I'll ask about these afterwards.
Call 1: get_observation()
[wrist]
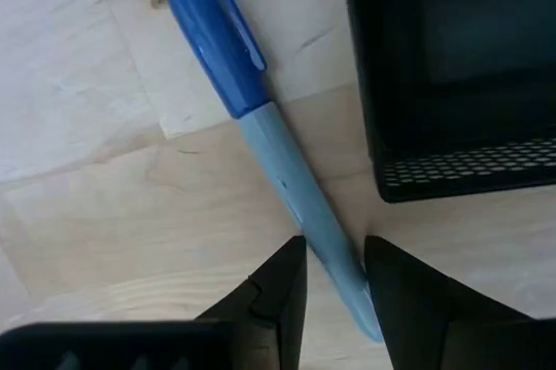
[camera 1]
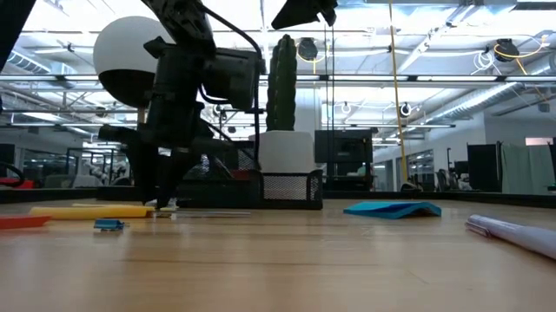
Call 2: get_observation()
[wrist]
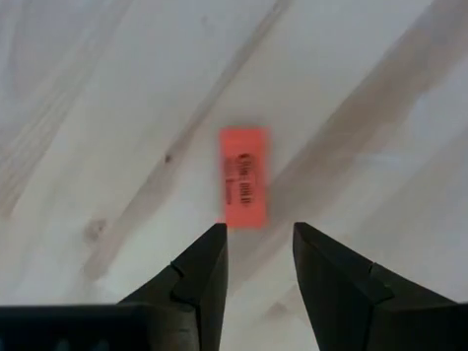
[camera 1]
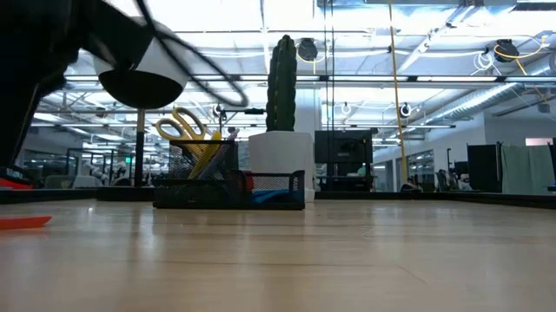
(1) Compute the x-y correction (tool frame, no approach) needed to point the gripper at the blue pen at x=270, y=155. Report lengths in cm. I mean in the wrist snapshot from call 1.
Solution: 2.0 cm left; 3.1 cm up
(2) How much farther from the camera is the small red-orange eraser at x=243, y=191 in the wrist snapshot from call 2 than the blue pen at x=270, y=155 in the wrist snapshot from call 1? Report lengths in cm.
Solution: 4.7 cm
